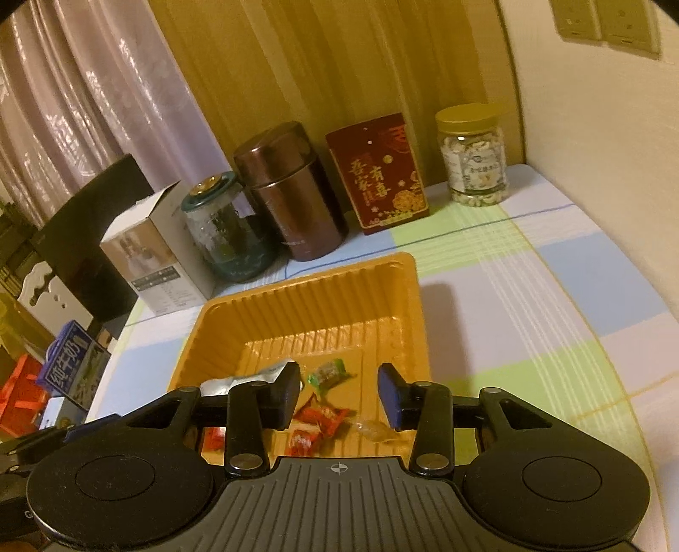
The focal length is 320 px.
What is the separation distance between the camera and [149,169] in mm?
1255

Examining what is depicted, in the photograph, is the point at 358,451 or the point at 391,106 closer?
the point at 358,451

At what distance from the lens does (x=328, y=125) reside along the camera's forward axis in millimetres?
444

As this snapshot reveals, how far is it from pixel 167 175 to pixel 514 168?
4.784 ft

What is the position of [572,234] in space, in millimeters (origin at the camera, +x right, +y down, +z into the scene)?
(305, -77, 331)

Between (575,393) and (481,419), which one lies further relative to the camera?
(575,393)

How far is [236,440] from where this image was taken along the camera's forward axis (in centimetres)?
6.3

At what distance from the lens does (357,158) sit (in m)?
0.394

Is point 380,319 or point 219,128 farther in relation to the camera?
point 219,128

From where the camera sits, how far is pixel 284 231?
45.9cm

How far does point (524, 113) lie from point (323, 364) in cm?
51.7

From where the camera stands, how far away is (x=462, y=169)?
40.5 centimetres

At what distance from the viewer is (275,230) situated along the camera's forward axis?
0.478m

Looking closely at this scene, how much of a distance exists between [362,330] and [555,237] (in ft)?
0.921

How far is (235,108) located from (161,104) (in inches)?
40.82

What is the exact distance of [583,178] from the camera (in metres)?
0.328

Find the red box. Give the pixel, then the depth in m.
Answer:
(380, 168), 0.404 m

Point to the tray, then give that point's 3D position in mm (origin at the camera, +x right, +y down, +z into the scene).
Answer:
(306,293), at (-39, 1, 352)

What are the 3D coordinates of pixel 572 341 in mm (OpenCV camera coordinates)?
(224, 47, 245)
